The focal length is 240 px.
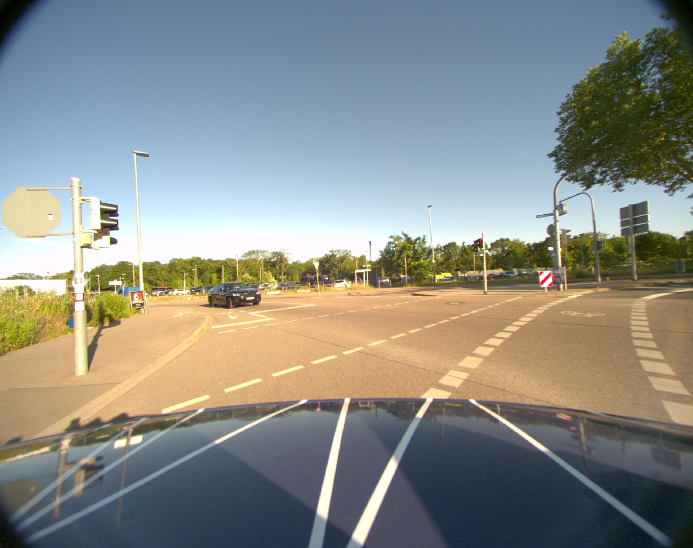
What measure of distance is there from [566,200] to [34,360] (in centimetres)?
2773

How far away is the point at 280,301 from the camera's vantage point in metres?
19.8

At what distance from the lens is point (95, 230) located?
4.22 meters

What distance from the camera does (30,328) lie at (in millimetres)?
6163

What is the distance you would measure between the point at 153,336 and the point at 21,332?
2.58 m

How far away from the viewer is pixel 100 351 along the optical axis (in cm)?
594

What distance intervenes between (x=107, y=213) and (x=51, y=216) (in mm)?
879

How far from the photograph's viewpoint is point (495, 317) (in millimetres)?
7879

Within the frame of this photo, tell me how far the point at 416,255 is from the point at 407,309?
22.4m

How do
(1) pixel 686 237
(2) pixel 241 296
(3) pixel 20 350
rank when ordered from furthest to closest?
(1) pixel 686 237
(2) pixel 241 296
(3) pixel 20 350

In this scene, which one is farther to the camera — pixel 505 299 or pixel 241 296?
pixel 241 296

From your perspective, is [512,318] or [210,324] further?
[210,324]

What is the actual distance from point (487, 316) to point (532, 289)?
10.6m

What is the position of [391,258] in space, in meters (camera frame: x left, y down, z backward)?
(-5.89, -2.37, -32.63)

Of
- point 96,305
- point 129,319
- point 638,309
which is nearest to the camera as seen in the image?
point 638,309

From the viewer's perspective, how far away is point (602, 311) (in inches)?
305

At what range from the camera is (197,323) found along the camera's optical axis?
9684mm

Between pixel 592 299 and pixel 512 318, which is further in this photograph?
pixel 592 299

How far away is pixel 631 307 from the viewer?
8141mm

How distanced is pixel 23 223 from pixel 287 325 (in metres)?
6.17

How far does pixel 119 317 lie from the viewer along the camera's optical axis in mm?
10695

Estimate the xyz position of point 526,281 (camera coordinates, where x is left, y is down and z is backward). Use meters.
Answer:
(-17.42, 0.45, -23.80)

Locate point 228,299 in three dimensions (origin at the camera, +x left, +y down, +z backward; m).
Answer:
(7.56, 1.40, -15.38)
